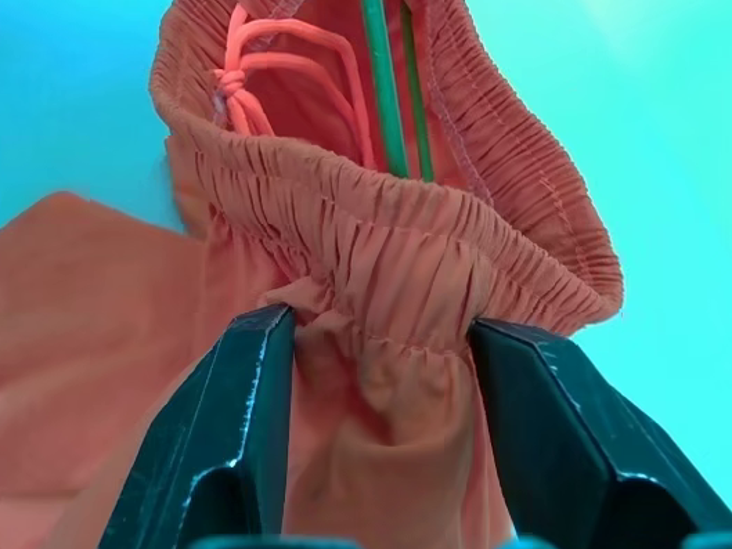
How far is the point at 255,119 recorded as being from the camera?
5.23 inches

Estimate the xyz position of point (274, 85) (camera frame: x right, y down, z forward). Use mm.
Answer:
(-25, -52, 149)

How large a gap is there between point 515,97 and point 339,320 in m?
0.08

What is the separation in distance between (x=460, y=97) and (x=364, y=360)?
79 millimetres

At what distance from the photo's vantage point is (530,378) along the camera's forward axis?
0.246 feet

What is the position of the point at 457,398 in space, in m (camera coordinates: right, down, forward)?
(0.016, 0.021, 0.094)

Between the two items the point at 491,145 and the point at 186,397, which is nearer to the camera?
the point at 186,397

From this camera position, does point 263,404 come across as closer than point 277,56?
Yes

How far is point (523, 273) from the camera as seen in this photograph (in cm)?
10.3

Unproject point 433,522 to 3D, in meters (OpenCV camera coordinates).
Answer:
(0.012, 0.043, 0.093)

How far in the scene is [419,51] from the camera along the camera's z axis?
146 mm

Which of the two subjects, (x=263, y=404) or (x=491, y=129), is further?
(x=491, y=129)

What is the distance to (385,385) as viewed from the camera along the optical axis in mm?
94

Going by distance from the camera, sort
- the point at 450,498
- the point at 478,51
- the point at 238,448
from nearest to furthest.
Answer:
the point at 238,448 → the point at 450,498 → the point at 478,51

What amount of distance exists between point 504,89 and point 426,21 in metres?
0.03

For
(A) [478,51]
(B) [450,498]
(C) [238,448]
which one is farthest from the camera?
(A) [478,51]

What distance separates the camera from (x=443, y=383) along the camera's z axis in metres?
0.09

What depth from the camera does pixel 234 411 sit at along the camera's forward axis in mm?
64

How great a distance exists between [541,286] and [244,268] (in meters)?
0.08

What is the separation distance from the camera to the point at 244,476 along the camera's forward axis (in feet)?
0.19

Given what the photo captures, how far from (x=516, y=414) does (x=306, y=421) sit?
1.57 inches

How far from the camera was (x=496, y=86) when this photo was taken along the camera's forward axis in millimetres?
139
